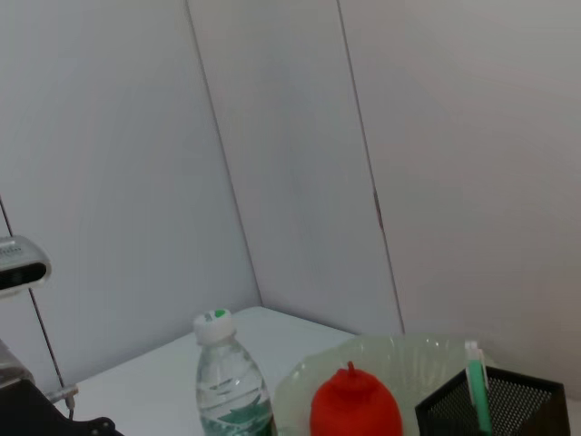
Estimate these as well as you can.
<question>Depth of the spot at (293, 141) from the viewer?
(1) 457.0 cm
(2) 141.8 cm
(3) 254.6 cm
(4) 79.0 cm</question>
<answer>4</answer>
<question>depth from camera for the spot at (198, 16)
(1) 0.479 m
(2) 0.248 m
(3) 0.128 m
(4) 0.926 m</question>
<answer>4</answer>
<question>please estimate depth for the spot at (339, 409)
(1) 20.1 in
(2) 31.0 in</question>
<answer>1</answer>
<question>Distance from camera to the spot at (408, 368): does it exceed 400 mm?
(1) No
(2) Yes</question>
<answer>2</answer>
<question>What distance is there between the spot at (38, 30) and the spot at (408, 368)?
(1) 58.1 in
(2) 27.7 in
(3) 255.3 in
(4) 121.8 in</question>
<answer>2</answer>
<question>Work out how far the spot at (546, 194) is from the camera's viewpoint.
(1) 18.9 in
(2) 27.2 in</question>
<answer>1</answer>
